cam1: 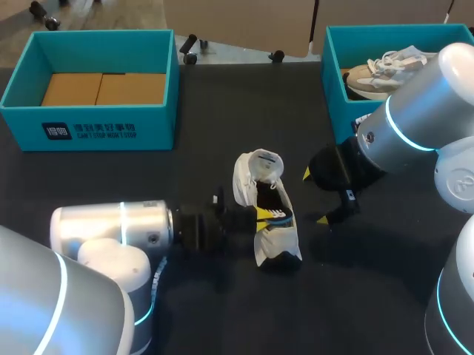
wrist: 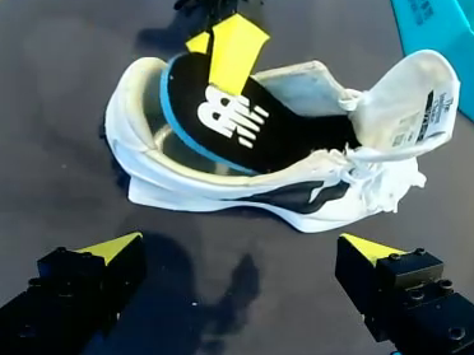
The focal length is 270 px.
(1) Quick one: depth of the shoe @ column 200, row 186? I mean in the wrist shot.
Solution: roughly 15.3 cm
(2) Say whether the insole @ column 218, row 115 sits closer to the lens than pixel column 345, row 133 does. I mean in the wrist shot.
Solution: yes
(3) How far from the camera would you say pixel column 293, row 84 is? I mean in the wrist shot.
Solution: roughly 15.8 cm
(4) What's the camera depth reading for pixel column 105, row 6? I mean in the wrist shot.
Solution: roughly 24.6 cm
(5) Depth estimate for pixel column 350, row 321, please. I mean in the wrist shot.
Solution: roughly 23.7 cm
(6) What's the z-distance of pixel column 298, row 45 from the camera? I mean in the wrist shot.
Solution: roughly 29.8 cm
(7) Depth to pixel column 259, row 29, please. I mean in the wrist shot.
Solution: roughly 13.2 cm
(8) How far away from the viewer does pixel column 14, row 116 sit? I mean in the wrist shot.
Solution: roughly 19.6 cm
